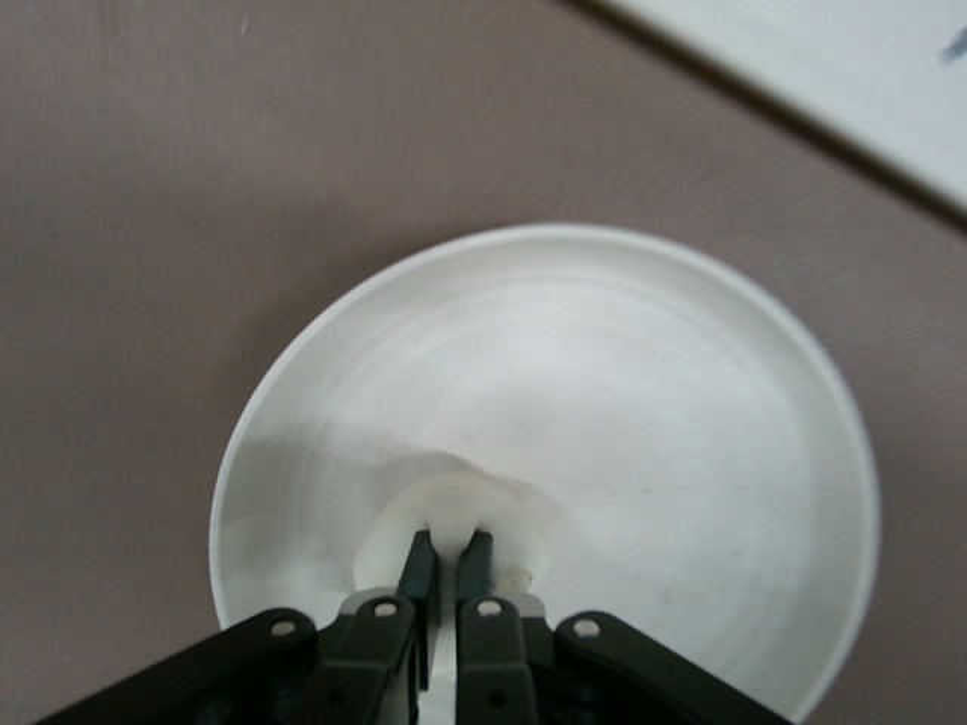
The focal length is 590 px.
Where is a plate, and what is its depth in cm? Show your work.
Location: (653, 437)
Opposite edges: (252, 399), (876, 502)
Apparent size = sqrt((876 - 252)^2 + (502 - 399)^2) = 632 px
Actual size: about 18.6 cm
Distance = focal length * actual size / apparent size = 590 * 18.6 / 632 = 17.4 cm
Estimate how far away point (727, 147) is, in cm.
17.1
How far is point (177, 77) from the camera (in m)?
0.162
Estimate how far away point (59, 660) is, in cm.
19.7
